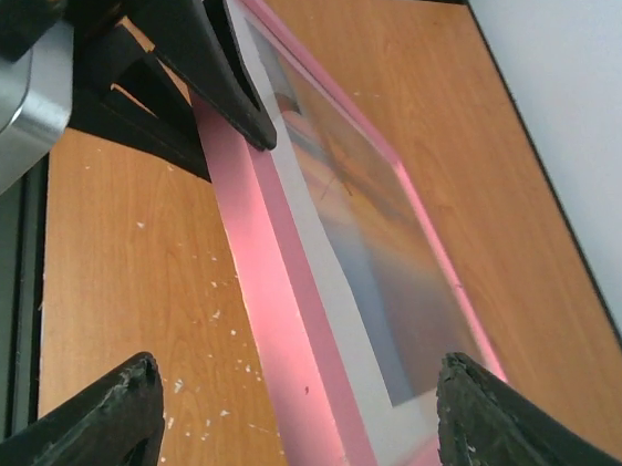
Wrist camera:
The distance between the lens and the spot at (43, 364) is 40.6 centimetres.
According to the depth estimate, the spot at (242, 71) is 17.2 centimetres from the camera.
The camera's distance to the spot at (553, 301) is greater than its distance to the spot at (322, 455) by 46.5 centimetres.
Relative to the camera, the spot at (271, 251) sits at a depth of 15.6 centimetres.
